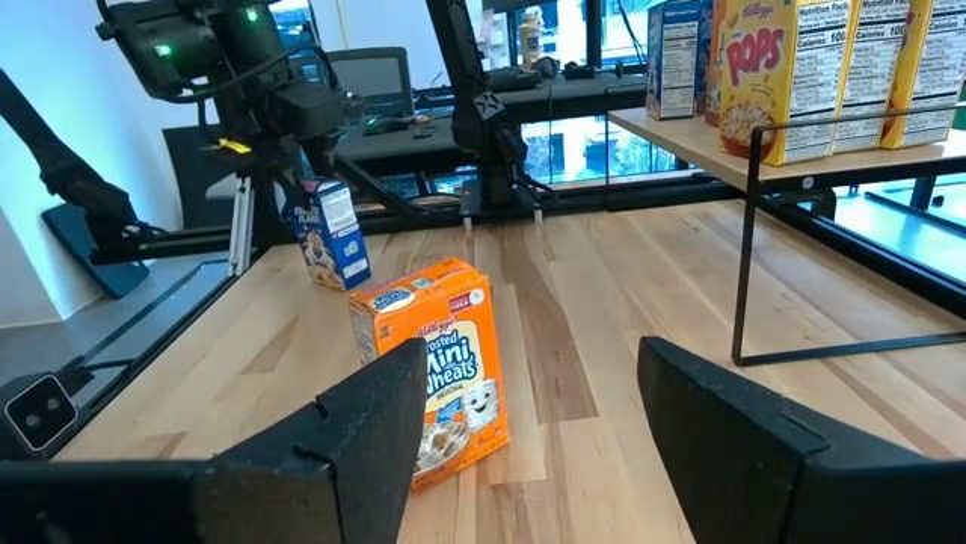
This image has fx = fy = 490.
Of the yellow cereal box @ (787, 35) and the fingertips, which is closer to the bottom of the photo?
The fingertips are closer to the bottom edge than the yellow cereal box @ (787, 35).
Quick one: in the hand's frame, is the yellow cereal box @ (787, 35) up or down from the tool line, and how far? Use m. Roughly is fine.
You'd move 0.09 meters up.
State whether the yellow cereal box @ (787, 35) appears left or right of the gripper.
Easy: right.
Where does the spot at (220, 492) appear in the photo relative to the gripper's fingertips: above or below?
The spot at (220, 492) appears below the gripper's fingertips in the photo.
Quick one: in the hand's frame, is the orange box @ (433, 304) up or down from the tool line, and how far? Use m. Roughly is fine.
Shift 0.06 meters down.
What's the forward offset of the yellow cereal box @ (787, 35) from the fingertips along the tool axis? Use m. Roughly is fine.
0.25 meters along the approach axis.
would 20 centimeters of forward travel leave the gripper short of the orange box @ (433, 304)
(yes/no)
no
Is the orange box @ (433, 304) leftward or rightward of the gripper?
I'd say left.
